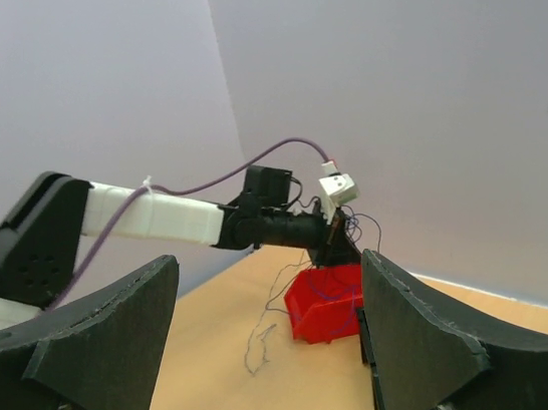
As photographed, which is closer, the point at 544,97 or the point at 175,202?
the point at 175,202

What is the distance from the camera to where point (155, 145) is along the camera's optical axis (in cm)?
81.5

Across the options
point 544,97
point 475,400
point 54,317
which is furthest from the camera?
point 544,97

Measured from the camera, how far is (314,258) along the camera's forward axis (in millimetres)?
630

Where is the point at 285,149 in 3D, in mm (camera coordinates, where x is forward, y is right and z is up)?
(902, 26, 125)

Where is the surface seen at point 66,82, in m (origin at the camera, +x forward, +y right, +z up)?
(0.682, -0.354, 0.209)

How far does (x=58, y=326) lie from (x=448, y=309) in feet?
0.276

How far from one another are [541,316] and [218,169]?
695mm

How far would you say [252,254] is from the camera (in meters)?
1.000

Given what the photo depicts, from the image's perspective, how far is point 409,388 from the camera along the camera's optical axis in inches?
3.66

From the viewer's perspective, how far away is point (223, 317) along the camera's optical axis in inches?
29.95

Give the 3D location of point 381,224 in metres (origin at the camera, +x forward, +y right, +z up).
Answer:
(0.801, 0.219, -0.039)

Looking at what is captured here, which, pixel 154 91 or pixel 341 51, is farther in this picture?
pixel 154 91

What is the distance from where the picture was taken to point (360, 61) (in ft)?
2.285

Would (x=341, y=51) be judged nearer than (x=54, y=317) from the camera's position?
No

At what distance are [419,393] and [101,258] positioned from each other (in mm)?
772

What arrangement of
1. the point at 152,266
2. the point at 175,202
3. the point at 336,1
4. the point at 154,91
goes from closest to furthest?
1. the point at 152,266
2. the point at 175,202
3. the point at 336,1
4. the point at 154,91

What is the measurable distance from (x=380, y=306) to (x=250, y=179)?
1.553 ft

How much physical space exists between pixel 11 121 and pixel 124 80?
0.208m

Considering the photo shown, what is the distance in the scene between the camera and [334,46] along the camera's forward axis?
0.718 metres

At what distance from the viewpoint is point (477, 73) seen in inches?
22.91

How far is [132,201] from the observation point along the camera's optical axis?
1.444 ft
